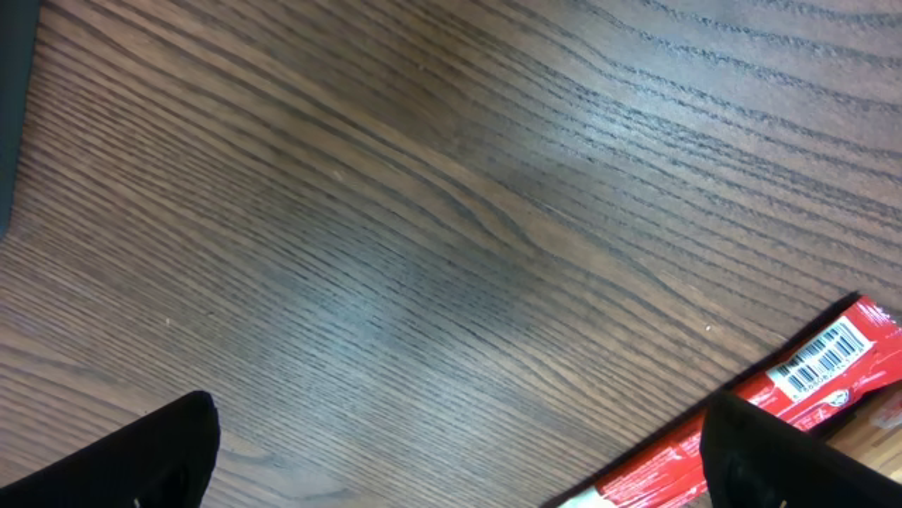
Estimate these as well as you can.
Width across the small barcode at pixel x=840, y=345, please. Around 1.5 centimetres across.
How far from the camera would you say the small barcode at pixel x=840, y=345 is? I'd estimate 16.3 centimetres.
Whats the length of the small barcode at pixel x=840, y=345 3.3 centimetres end to end.
